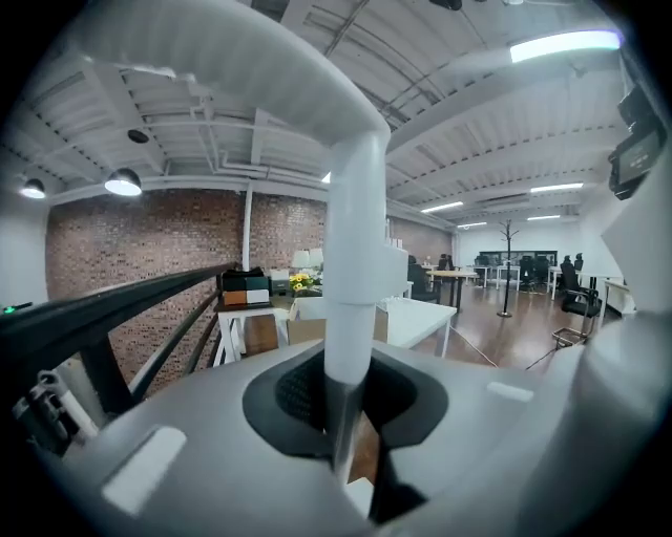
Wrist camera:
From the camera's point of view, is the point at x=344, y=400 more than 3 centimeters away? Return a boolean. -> true
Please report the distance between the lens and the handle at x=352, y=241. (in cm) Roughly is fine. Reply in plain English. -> The handle at x=352, y=241 appears at a camera distance of 6 centimeters.
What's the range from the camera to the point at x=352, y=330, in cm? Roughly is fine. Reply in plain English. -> From the lens, the point at x=352, y=330 is about 7 centimeters away.
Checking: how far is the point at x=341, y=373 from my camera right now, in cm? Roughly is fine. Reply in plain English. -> The distance between the lens and the point at x=341, y=373 is 7 centimeters.
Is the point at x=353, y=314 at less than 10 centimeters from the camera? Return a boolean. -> true
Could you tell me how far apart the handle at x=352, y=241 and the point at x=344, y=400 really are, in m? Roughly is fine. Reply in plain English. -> A straight line from the handle at x=352, y=241 to the point at x=344, y=400 would be 0.08 meters long.
